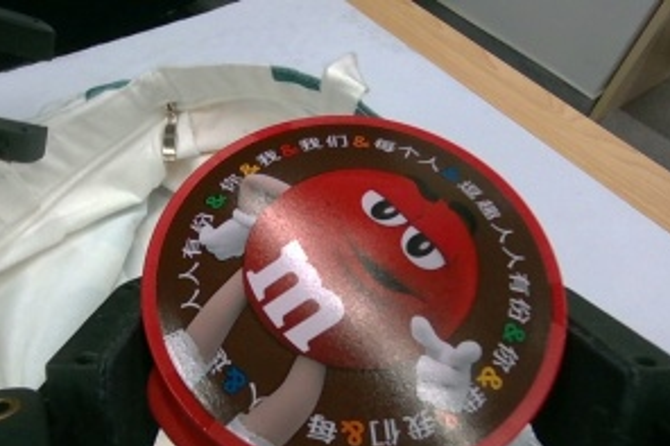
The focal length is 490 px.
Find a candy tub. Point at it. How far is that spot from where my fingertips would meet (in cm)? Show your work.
Where the fingertips would meet: pixel (332, 300), depth ≈ 11.2 cm
Candy tub: pixel (354, 299), depth ≈ 7.9 cm
Forward = object depth − fingertip depth = 7.9 − 11.2 = -3.3 cm
Right of the fingertips ≈ 0.1 cm
Down from the fingertips ≈ -0.2 cm
Total distance = √(forward² + right² + down²) = √((-3.3)² + 0.1² + (-0.2)²) = 3.3 cm
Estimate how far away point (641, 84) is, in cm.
139.2
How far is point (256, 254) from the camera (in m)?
0.082
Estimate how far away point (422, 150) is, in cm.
9.3
